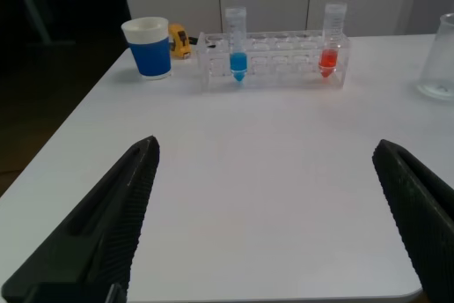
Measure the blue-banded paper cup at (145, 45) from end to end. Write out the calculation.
Real span ≈ 10.6 cm
Edge pixels: (144, 18), (147, 78)
Span in pixels = √((147 − 144)² + (78 − 18)²) = 60 px
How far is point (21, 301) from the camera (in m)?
0.059
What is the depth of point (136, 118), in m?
0.418
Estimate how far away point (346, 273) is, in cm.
22.7
